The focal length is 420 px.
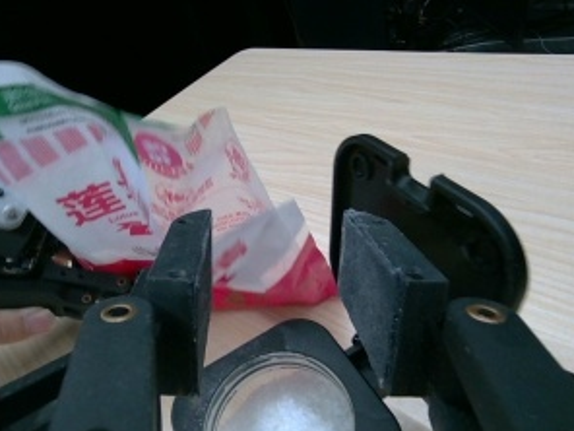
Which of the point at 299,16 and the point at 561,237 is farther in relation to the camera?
the point at 299,16

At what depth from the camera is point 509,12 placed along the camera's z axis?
150.2 centimetres

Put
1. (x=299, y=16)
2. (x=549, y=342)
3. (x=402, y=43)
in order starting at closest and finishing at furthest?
(x=549, y=342) < (x=299, y=16) < (x=402, y=43)

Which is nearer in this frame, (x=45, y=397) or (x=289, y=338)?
(x=45, y=397)

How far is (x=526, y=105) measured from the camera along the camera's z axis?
1.307 feet

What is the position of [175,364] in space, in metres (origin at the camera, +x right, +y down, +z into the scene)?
(-0.021, 0.027, 0.075)

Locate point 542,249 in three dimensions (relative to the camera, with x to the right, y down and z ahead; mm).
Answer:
(160, 21, 283)

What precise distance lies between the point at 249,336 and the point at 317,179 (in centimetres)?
16.7

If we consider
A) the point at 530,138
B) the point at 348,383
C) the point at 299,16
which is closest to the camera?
the point at 348,383

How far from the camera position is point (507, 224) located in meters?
0.099

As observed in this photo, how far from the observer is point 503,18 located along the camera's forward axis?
1540 mm

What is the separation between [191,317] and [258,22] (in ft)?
5.448

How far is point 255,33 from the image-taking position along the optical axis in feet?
5.188

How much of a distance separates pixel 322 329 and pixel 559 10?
6.644 ft

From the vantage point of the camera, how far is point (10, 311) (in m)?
0.219

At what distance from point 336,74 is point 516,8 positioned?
124.5cm

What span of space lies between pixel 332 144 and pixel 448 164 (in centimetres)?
11.1

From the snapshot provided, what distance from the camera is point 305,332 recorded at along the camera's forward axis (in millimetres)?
178

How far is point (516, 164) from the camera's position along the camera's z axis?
34.7 centimetres

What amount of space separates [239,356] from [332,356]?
0.128 ft

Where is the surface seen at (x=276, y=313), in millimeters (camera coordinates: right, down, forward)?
(-8, 67, 289)

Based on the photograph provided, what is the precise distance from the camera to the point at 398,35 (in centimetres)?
174.4

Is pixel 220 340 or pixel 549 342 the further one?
pixel 220 340
